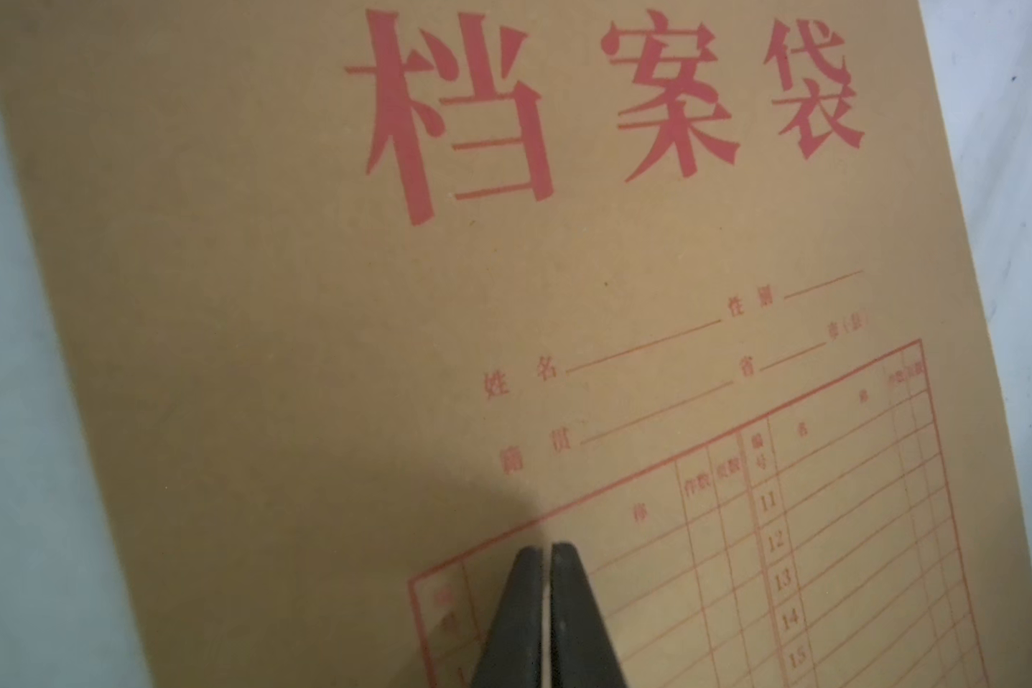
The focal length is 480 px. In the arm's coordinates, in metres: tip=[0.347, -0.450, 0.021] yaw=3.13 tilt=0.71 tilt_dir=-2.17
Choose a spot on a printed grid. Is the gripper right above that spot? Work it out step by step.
Printed grid: pixel (735, 552)
Where the gripper would land: (526, 565)
Offset right in the picture ≈ 0.055 m
Offset up in the picture ≈ -0.006 m (measured parallel to the ground, though from here the point appears above the landing spot)
Picture right, in the arm's axes = (cos(yaw), sin(yaw)) = (cos(3.13), sin(3.13)) = (-1.000, 0.012)
Picture up, in the arm's axes = (-sin(yaw), cos(yaw)) = (-0.012, -1.000)
Move = offset right * picture right + offset up * picture up = 0.055 * (-1.000, 0.012) + (-0.006) * (-0.012, -1.000) = (-0.055, 0.007) m
Target = tip + move = (0.347, -0.450) + (-0.055, 0.007) = (0.292, -0.443) m
Length of the move = sqrt((-0.055)^2 + 0.007^2) = 0.055 m
Lined up (within 0.02 m)? 0.055 >= 0.02, so no
